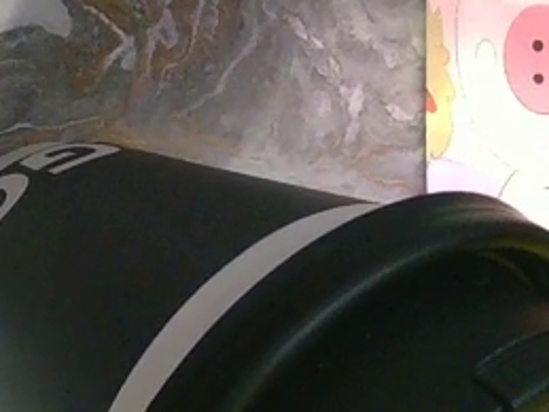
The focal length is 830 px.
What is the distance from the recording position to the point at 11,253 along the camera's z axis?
0.135m

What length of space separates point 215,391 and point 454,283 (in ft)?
0.105

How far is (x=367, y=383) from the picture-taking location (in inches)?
3.54

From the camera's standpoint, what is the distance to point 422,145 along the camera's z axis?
0.873 ft

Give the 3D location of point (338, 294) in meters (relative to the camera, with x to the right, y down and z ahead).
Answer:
(0.007, 0.010, 0.091)

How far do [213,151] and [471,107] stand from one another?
3.13 inches

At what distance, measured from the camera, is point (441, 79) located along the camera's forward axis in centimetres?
24.9

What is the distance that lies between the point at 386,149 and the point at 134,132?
0.090 m

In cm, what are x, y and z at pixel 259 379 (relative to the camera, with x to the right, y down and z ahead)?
(-0.2, 1.8, 8.7)

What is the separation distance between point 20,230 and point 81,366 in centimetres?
4.1

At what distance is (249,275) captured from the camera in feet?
0.318

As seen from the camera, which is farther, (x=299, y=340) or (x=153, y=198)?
(x=153, y=198)

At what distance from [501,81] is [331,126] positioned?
0.047m

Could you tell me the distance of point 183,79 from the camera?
0.202m

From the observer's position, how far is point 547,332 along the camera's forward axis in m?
0.096

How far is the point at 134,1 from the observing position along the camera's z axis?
0.188 metres

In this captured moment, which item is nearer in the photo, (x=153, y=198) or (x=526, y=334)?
(x=526, y=334)

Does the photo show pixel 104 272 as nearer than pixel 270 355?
No

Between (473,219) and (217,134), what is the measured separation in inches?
4.71

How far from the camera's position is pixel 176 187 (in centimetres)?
13.0

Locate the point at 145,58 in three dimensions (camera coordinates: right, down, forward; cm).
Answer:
(-3.0, -3.4, 19.3)
